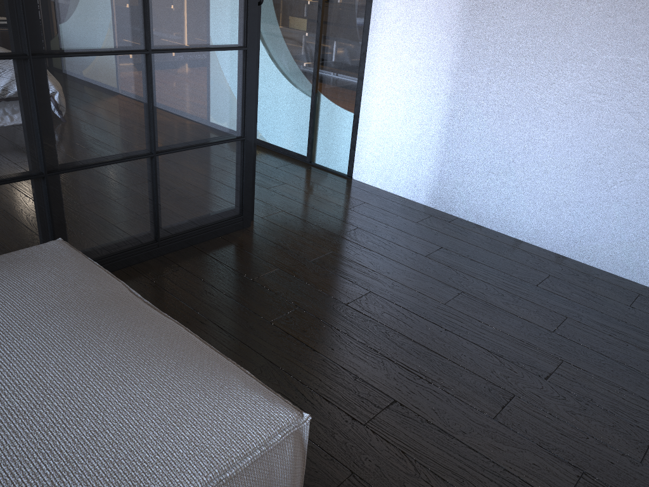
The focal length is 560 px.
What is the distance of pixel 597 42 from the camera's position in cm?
236

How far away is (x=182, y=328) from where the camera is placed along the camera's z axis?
1318 millimetres

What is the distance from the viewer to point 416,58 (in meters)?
2.94

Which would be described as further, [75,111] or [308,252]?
[308,252]

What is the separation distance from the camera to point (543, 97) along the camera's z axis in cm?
256

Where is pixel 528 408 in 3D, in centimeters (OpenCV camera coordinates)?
(62, 49, 169)

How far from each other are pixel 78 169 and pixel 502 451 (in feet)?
5.32

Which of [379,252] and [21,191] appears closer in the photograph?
[21,191]

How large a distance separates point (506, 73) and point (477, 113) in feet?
0.77

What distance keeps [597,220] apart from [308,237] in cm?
132

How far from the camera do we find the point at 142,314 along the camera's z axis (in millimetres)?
1324

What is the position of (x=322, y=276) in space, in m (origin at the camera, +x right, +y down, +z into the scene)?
(-0.01, 0.12, 2.31)

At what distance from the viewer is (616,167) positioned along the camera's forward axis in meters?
2.44

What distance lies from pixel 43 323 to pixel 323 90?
2584 millimetres

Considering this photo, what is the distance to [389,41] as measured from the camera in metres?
3.02

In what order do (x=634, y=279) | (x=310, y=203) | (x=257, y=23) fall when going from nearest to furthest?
(x=257, y=23), (x=634, y=279), (x=310, y=203)

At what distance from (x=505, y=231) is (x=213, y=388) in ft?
6.99

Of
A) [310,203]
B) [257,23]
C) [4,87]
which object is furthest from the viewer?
[310,203]

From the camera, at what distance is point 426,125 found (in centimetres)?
301

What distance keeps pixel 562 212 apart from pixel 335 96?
4.90 feet

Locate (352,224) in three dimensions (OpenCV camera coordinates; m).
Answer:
(0.14, -0.11, 2.82)

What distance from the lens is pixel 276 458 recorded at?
1055 millimetres
